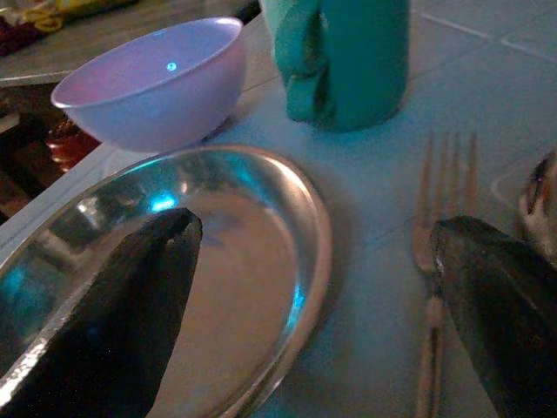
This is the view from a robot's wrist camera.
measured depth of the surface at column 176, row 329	8.1 centimeters
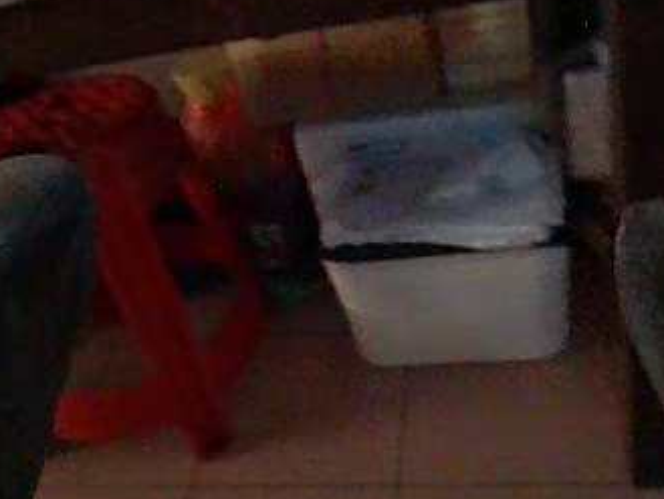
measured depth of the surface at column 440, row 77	116.1 centimeters
